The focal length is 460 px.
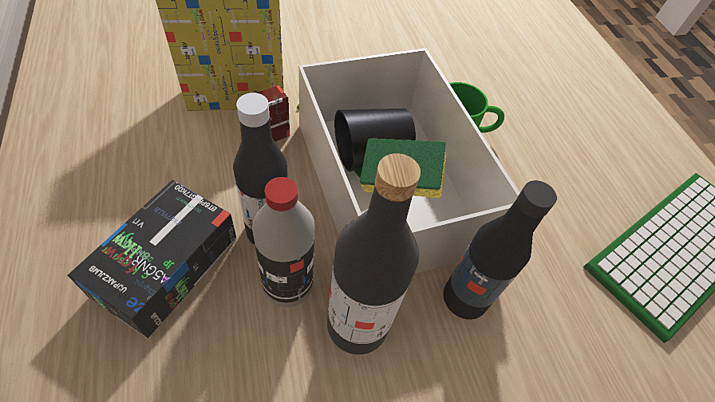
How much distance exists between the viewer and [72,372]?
1.635ft

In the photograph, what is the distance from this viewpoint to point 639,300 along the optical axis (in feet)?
1.959

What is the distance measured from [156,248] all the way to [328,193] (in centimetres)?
23.2

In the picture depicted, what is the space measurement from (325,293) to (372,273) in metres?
0.215

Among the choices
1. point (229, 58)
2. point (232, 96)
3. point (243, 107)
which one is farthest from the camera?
point (232, 96)

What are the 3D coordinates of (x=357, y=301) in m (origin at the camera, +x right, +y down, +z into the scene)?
(0.000, 0.092, 0.416)

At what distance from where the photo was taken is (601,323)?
59.2 cm

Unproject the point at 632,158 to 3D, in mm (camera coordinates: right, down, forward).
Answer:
(466, -72, 772)

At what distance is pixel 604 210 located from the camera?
700 mm

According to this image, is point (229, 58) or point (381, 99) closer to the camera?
point (229, 58)

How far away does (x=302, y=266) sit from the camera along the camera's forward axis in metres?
0.490

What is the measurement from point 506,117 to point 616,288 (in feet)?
1.106

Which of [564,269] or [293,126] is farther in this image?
[293,126]

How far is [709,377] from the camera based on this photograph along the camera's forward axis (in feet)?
1.849

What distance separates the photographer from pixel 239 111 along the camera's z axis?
43.1 cm

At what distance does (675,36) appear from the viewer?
228.0 centimetres

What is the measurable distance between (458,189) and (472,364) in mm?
255

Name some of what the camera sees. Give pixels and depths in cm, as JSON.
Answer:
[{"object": "keyboard", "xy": [664, 259], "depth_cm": 63.8}, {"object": "box", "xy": [156, 257], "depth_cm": 51.8}, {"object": "bottle", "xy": [374, 261], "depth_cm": 37.2}]
